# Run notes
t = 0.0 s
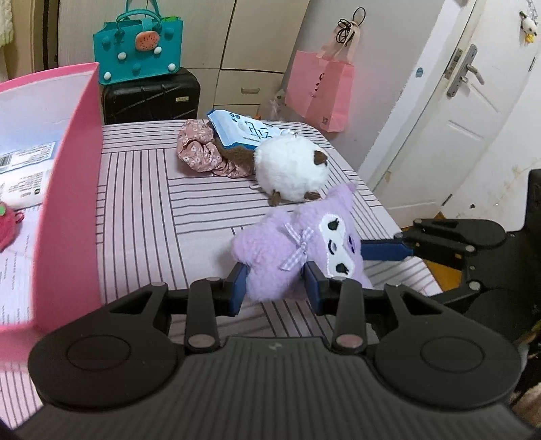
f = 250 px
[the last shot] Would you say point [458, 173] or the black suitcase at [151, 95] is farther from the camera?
point [458, 173]
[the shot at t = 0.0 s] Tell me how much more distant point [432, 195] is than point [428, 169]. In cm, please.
22.7
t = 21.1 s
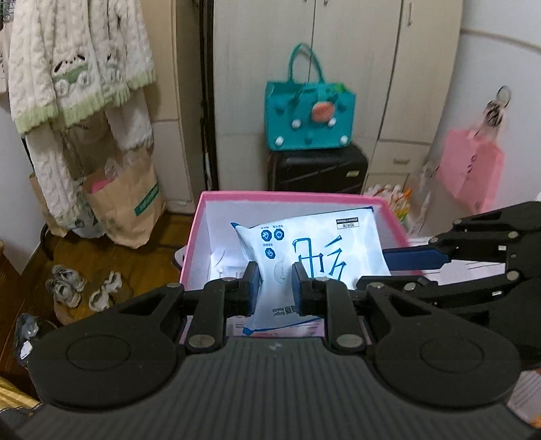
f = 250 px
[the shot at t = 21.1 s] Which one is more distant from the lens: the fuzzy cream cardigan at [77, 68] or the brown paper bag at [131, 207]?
brown paper bag
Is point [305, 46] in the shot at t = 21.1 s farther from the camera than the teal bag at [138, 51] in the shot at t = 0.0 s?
yes
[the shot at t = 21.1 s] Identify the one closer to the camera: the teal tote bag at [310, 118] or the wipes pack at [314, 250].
wipes pack
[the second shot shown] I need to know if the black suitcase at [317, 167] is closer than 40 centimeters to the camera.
no
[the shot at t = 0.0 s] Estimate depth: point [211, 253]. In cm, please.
22.3
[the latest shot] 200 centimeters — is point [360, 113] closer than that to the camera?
yes
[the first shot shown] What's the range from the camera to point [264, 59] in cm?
103.7
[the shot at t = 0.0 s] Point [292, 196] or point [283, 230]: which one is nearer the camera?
point [283, 230]
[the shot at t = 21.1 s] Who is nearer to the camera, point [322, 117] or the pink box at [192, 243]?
pink box at [192, 243]
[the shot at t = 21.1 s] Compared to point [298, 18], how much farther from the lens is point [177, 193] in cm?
54.3
